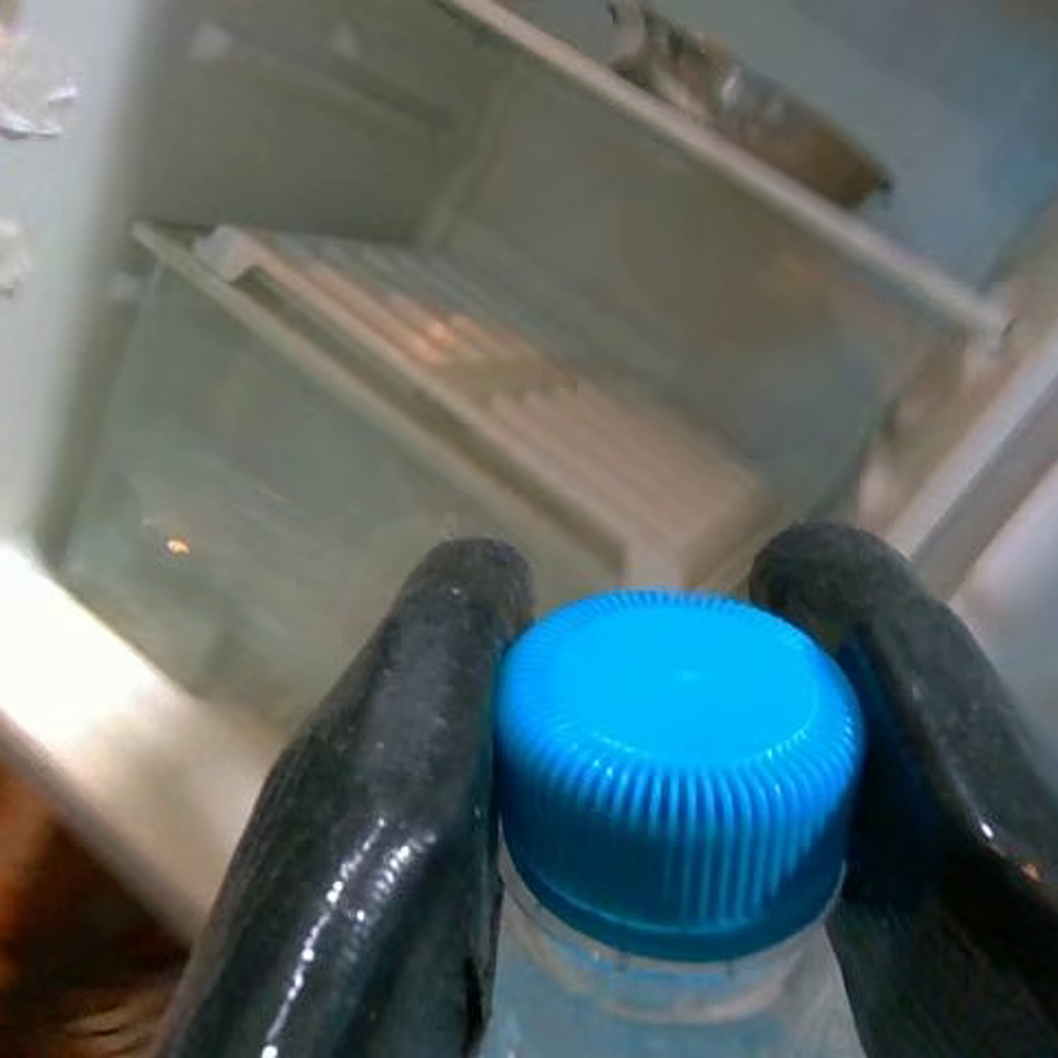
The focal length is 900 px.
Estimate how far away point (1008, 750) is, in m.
0.062
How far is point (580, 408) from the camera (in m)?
0.489
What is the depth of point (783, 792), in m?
0.063
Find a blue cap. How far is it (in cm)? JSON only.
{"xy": [682, 732], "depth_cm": 6.6}
